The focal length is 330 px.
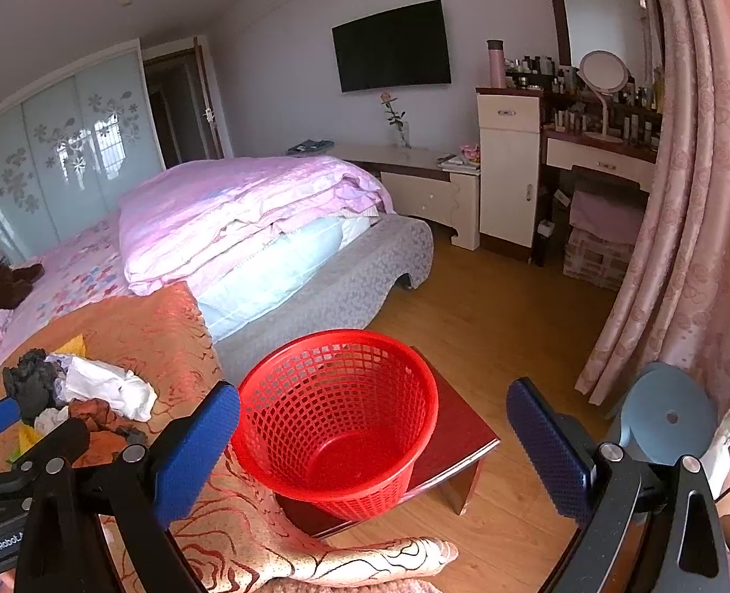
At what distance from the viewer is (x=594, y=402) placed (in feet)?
2.365

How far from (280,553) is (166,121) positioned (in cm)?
434.0

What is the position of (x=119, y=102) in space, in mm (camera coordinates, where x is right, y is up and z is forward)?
(-2640, 2048, 2337)

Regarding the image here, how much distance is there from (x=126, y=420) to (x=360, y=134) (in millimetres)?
2422

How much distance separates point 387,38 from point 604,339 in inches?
77.87

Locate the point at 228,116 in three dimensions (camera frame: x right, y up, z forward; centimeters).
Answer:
(-175.3, 229.0, 352.4)

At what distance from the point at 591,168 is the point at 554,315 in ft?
1.921

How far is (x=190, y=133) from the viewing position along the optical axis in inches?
129.93

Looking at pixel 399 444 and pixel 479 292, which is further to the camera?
pixel 479 292

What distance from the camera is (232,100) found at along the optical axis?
3288 millimetres

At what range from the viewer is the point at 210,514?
0.171m

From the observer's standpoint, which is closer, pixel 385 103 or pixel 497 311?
pixel 497 311

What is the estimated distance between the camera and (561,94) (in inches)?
41.50

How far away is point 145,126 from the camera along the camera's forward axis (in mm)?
2664

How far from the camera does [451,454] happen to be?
412 mm

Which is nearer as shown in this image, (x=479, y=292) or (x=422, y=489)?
(x=422, y=489)

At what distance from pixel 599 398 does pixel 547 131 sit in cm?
96.6

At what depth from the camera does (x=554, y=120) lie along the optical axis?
108.0cm

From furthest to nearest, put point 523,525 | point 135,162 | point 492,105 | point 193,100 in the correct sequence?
point 193,100
point 135,162
point 492,105
point 523,525

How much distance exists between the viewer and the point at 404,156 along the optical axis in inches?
71.00

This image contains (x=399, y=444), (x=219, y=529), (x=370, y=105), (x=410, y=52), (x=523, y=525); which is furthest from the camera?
(x=370, y=105)

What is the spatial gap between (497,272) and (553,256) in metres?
0.333

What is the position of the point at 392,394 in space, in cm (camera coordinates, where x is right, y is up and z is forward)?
(3.3, -12.0, 39.1)
